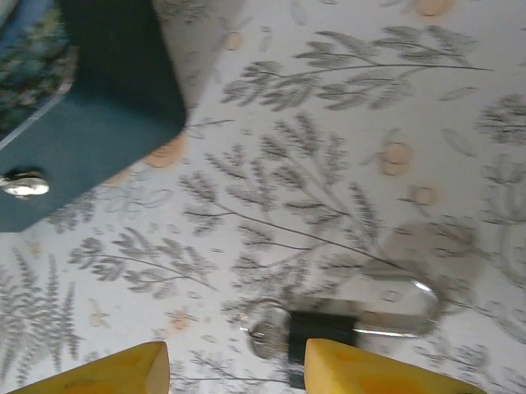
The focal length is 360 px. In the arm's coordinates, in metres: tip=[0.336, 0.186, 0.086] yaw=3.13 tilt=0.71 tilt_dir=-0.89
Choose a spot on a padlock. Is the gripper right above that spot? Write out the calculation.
Padlock: at (272, 337)
Going straight down, the gripper lands at: (308, 318)
Offset right in the picture ≈ -0.022 m
Offset up in the picture ≈ -0.012 m
Picture right, in the arm's axes = (cos(yaw), sin(yaw)) = (cos(3.13), sin(3.13)) = (-1.000, 0.012)
Picture up, in the arm's axes = (-sin(yaw), cos(yaw)) = (-0.012, -1.000)
Move = offset right * picture right + offset up * picture up = -0.022 * (-1.000, 0.012) + (-0.012) * (-0.012, -1.000) = (0.022, 0.012) m
Target = tip + move = (0.336, 0.186) + (0.022, 0.012) = (0.358, 0.198) m
Distance to move = sqrt(0.022^2 + 0.012^2) = 0.025 m
Lined up (within 0.02 m)? 0.025 >= 0.02, so no
